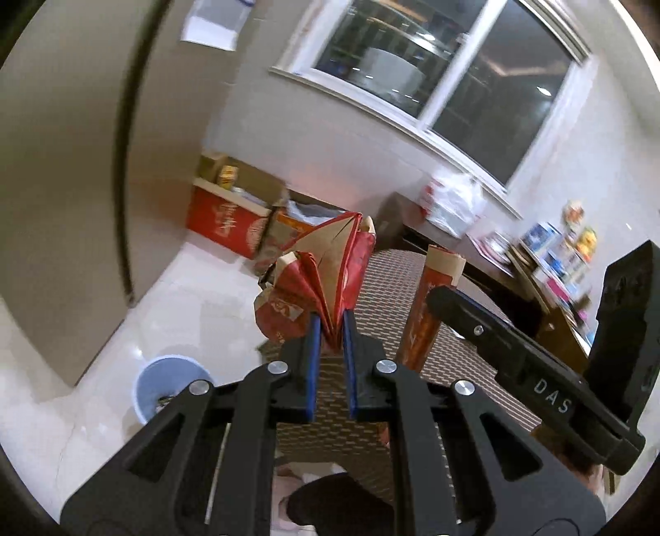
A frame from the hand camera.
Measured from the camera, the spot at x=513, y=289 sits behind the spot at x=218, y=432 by 39.1 inches.
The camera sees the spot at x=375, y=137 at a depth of 45.4 inches.
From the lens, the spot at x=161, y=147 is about 23.5 inches away.
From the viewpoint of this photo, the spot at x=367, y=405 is 2.5 inches away.
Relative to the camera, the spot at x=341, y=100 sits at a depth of 42.1 inches.
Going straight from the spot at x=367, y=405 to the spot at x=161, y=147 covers 32.9 inches.
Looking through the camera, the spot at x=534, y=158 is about 43.3 inches away.
